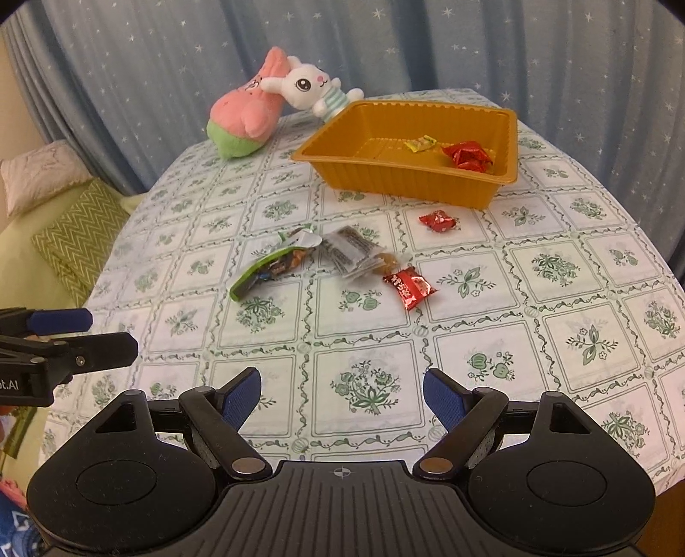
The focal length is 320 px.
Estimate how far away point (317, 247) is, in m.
0.352
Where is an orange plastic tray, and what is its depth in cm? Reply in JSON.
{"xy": [376, 149], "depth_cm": 47.7}
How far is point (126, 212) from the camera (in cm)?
112.6
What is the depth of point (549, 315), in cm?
24.1
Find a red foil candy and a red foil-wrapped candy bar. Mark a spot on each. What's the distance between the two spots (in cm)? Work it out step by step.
Red foil candy: pixel (412, 287), depth: about 27.7 cm
Red foil-wrapped candy bar: pixel (467, 155), depth: about 38.5 cm
Difference in the image plane: about 21.5 cm
Depth difference = 38.5 - 27.7 = 10.8 cm
Straight-line distance = sqrt(difference in the image plane^2 + depth difference^2) = sqrt(21.5^2 + 10.8^2) = 24.1 cm
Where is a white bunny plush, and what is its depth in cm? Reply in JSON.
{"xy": [308, 88], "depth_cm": 51.1}
